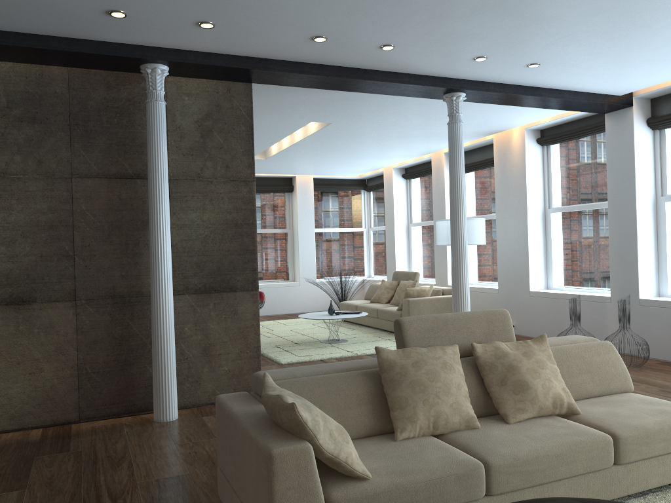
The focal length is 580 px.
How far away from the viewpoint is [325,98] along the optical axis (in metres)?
6.31

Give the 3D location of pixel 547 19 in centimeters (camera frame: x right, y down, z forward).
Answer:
(156, -171, 429)

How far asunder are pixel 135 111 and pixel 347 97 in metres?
2.32

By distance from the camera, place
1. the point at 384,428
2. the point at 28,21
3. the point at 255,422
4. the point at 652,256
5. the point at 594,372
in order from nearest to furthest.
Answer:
the point at 255,422 < the point at 384,428 < the point at 594,372 < the point at 28,21 < the point at 652,256

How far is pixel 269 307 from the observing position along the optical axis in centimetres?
1242

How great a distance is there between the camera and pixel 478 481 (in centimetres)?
257

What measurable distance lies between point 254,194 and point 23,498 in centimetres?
299

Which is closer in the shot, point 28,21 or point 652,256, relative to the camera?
point 28,21

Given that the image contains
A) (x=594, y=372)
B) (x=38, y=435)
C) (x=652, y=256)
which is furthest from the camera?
(x=652, y=256)

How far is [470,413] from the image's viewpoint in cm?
302

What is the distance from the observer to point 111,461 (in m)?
3.82

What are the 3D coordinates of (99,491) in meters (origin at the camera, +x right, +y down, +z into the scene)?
(-1.35, 1.38, 3.34)

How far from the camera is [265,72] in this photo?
500cm

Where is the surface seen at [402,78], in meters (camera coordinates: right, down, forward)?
(0.63, -1.63, 5.48)

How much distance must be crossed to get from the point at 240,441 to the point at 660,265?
6.00 m

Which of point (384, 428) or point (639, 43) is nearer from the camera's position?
point (384, 428)

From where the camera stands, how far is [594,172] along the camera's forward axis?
25.2ft

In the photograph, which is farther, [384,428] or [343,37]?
[343,37]

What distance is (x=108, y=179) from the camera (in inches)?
191

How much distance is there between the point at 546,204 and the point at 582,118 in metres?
1.31

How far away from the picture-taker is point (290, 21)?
4.17m

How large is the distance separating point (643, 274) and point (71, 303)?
6.04 m

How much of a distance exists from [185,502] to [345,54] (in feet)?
11.9
